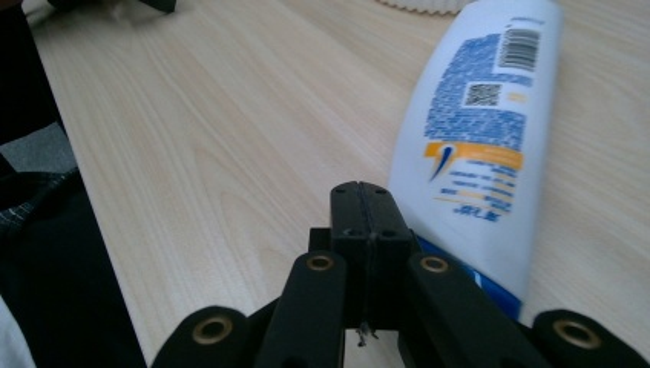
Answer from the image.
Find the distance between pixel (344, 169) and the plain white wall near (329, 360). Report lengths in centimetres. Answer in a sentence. I can't tell, because I don't see any plain white wall.
